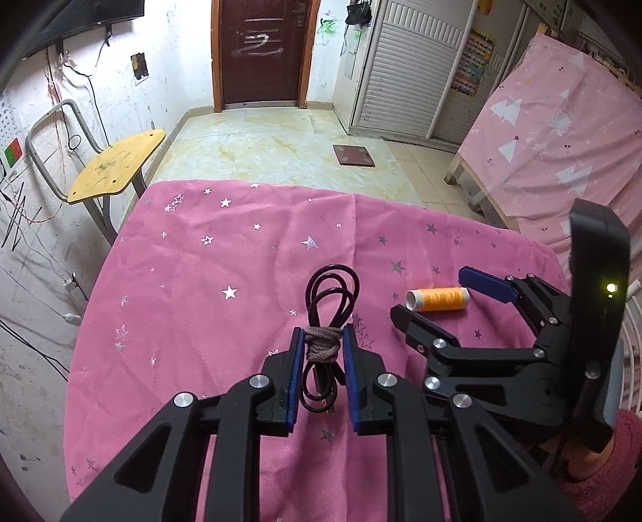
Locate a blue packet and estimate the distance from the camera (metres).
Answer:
Not in frame
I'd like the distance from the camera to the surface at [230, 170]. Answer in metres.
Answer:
1.37 m
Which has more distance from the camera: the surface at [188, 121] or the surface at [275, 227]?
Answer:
The surface at [188, 121]
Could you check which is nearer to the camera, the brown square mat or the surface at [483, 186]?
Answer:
The surface at [483, 186]
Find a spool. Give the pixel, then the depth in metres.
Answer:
[437, 299], 0.17 m
